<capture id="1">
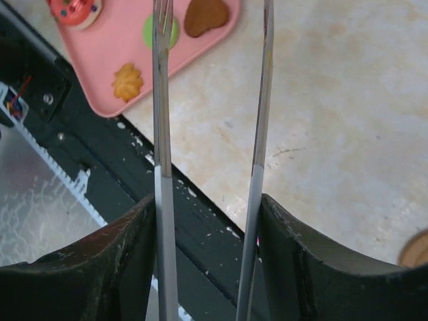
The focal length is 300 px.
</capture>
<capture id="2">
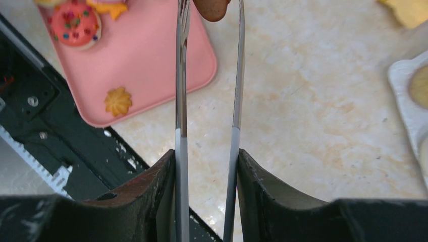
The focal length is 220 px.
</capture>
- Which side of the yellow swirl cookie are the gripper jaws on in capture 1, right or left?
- right
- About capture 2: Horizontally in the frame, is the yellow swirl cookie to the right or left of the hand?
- right
